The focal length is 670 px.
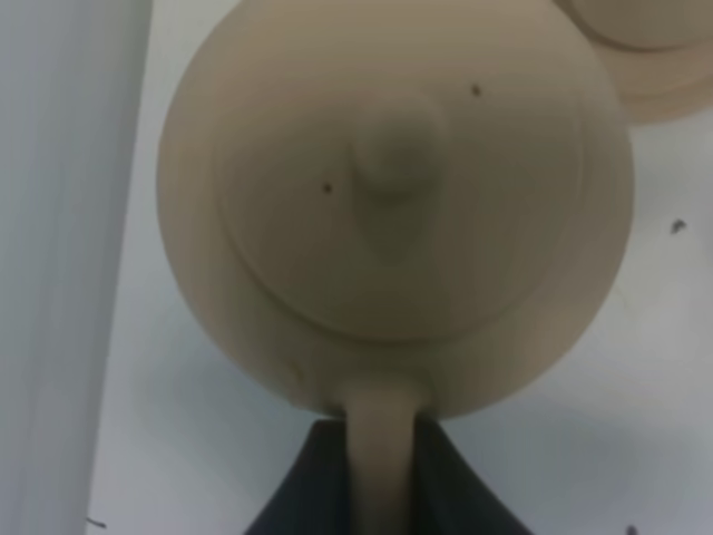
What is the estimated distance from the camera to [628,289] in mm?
202

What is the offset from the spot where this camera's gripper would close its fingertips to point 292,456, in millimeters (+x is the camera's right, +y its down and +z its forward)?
(-28, 35, 115)

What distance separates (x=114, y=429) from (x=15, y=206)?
9.5 cm

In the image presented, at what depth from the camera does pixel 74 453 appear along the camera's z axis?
26.6 centimetres

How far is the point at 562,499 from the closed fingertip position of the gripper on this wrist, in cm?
10.8

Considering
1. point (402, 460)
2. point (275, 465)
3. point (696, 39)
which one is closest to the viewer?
point (402, 460)

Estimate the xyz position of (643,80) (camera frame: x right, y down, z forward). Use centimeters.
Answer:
(7.9, -5.4, 19.3)

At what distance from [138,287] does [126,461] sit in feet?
0.220

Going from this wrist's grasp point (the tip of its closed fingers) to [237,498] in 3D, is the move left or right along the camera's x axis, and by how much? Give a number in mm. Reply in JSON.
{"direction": "left", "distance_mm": 48}

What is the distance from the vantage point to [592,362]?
0.674ft

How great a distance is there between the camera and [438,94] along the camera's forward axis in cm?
11.0

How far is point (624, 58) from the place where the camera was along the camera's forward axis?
192 millimetres

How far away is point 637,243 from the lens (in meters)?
0.201

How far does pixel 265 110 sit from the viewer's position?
0.368ft

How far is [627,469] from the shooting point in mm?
199

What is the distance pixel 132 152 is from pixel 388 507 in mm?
208

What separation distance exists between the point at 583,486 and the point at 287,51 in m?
0.158

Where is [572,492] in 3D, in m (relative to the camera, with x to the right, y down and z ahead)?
(0.063, 0.066, 0.206)

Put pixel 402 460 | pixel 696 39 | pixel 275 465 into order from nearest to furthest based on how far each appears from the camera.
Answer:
pixel 402 460
pixel 696 39
pixel 275 465

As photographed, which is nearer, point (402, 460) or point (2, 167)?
point (402, 460)

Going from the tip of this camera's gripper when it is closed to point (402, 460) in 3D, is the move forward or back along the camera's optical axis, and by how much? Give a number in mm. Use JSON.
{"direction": "back", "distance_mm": 22}

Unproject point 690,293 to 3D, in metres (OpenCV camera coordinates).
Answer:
(0.093, 0.006, 0.194)

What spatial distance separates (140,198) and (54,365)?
0.073m

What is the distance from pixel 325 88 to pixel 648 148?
12.7 cm

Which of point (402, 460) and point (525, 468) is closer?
point (402, 460)

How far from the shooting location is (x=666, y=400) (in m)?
0.196

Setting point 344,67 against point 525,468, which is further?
point 525,468
